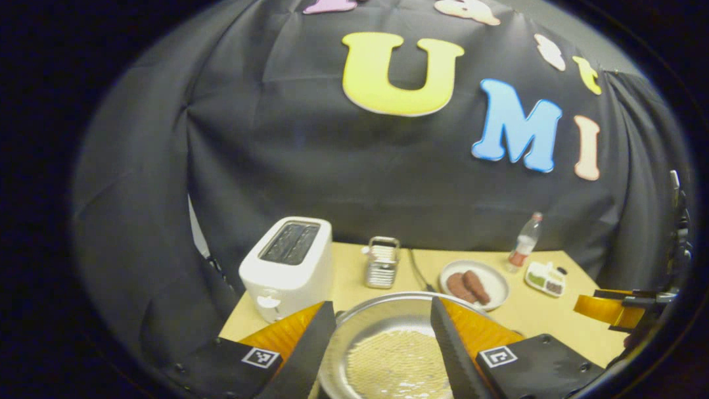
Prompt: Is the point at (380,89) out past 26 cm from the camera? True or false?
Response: True

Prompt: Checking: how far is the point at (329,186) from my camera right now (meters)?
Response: 0.625 m

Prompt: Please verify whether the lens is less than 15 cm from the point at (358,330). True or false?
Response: False

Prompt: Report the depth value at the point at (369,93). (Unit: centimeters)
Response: 49.8 cm

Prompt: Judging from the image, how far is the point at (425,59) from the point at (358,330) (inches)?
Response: 27.9 in

